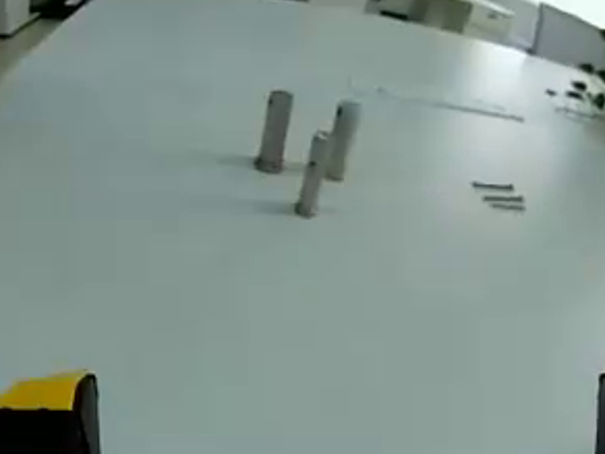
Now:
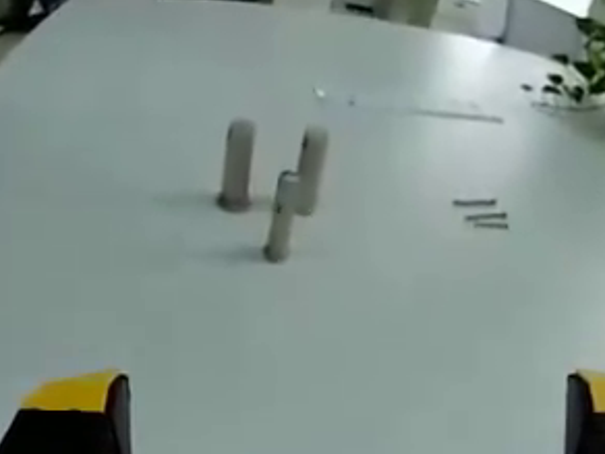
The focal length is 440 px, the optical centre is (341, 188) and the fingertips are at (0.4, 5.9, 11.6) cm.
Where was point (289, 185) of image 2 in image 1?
[322, 143]
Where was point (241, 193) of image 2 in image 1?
[277, 157]
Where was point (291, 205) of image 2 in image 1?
[322, 166]
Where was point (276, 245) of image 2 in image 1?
[306, 203]
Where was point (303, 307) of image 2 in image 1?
[328, 259]
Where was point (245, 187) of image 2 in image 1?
[281, 152]
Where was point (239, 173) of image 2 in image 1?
[276, 137]
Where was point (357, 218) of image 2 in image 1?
[383, 189]
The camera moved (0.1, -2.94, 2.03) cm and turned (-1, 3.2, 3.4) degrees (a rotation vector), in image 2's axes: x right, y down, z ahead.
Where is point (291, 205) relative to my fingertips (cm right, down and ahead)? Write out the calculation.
In image 1: (322, 166)
Lens distortion: small
With the camera's turn undone = (322, 166) rotated by (1, -3.2, -3.4) degrees = (296, 160)
Shift in y = 160 - 205 = -45 px
Pixels from centre = 160 - 188 = -28 px
Depth = (focal length * move down - pixels from centre * move ahead) / shift = (440 * (-2.94) - (-28) * 2.03) / (-45) = (-1293.6 - (-56.84)) / (-45) = -1236.76 / (-45) = 27.5 cm
Right of the camera = (x - centre x) * depth / focal length = (291 - 341) * 27.5 / 440 = -3.1 cm
Down from the camera = (y - centre y) * depth / focal length = (205 - 188) * 27.5 / 440 = 1.1 cm
Offset = (right, down, depth) - fingertips = (-3.1, 1.1, 27.5) - (0.4, 5.9, 11.6) = (-3.5, -4.8, 15.9) cm
Between the fingers? no
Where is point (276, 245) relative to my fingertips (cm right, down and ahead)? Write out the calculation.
In image 1: (306, 203)
Lens distortion: small
With the camera's turn undone = (306, 203) rotated by (1, -3.2, -3.4) degrees = (282, 198)
Shift in y = 198 - 245 = -47 px
Pixels from centre = 198 - 188 = 10 px
Depth = (focal length * move down - pixels from centre * move ahead) / shift = (440 * (-2.94) - 10 * 2.03) / (-47) = (-1293.6 - 20.3) / (-47) = -1313.9 / (-47) = 28.0 cm
Right of the camera = (x - centre x) * depth / focal length = (276 - 341) * 28.0 / 440 = -4.1 cm
Down from the camera = (y - centre y) * depth / focal length = (245 - 188) * 28.0 / 440 = 3.6 cm
Offset = (right, down, depth) - fingertips = (-4.1, 3.6, 28.0) - (0.4, 5.9, 11.6) = (-4.5, -2.3, 16.4) cm
Between the fingers? no
